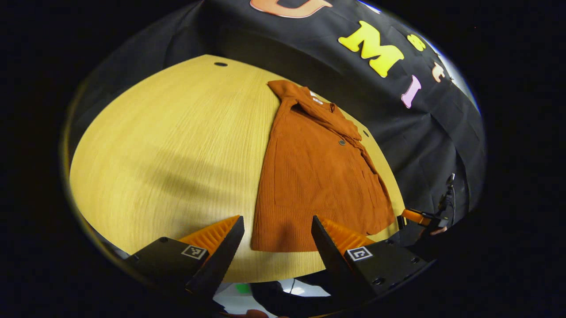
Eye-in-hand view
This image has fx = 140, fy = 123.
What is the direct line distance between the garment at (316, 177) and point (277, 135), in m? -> About 0.119 m
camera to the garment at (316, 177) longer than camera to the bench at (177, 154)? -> Yes
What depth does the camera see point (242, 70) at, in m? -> About 0.405 m
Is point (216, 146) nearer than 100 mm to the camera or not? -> No
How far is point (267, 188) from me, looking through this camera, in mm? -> About 192 mm
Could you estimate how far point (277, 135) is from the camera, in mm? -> About 267 mm
